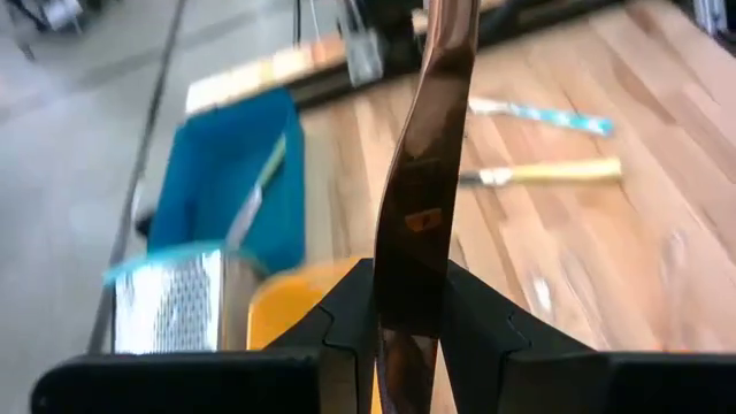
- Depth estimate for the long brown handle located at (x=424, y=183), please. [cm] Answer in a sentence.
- The long brown handle located at (x=424, y=183) sits 8.4 cm from the camera.
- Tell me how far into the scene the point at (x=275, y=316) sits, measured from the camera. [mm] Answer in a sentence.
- From the viewpoint of this photo, the point at (x=275, y=316) is 364 mm away.
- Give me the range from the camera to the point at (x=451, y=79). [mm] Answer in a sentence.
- The z-distance from the camera to the point at (x=451, y=79) is 80 mm.
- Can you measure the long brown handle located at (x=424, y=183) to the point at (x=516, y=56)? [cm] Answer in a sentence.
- Going straight from the long brown handle located at (x=424, y=183) to the point at (x=516, y=56) covers 52.3 cm.
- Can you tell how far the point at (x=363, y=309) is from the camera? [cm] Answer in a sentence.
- In camera coordinates, the point at (x=363, y=309) has a depth of 7.3 cm.
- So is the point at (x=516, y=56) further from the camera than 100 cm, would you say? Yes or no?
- No
